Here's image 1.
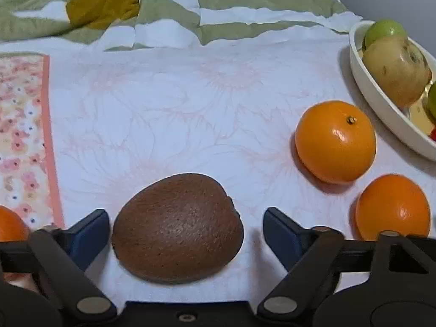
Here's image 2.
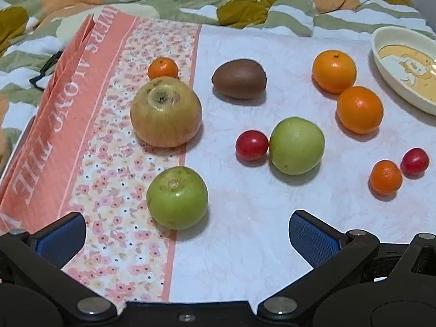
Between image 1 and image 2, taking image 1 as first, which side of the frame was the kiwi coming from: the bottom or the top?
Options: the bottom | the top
the bottom
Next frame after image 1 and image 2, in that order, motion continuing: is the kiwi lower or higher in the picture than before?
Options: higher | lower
higher
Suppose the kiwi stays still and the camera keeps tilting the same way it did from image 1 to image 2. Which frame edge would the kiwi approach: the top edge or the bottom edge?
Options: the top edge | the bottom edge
the top edge
